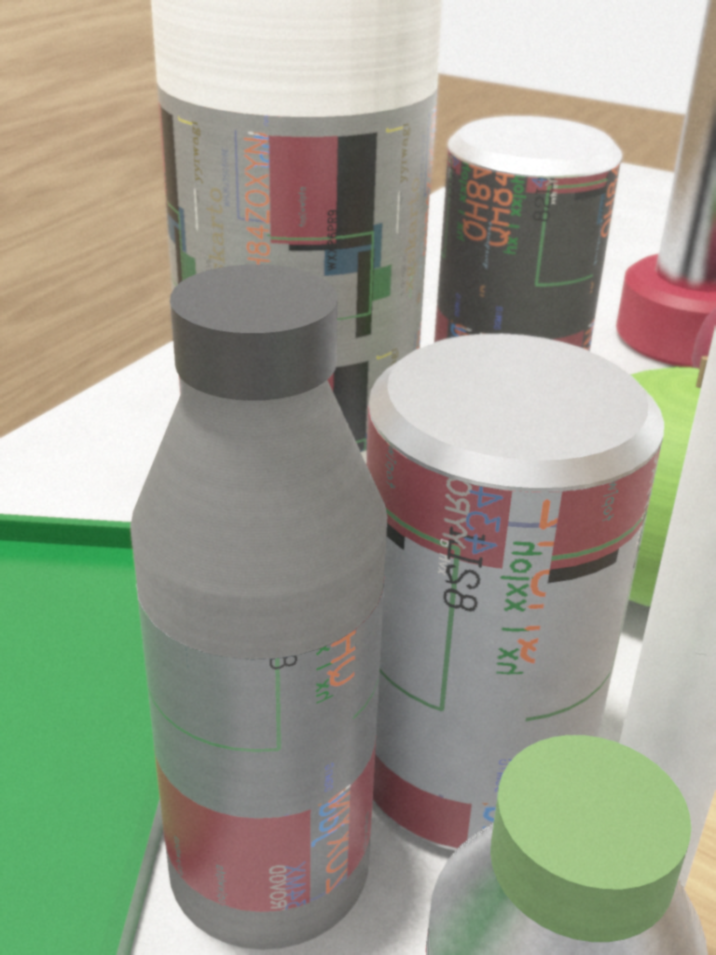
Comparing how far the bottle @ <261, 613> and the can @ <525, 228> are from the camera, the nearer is the bottle.
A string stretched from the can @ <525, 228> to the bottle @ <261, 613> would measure 241 millimeters.
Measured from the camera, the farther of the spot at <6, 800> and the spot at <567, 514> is the spot at <6, 800>.
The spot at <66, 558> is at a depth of 378 millimeters.
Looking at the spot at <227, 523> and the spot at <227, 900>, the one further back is the spot at <227, 900>.
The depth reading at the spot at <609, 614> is 247 millimeters.
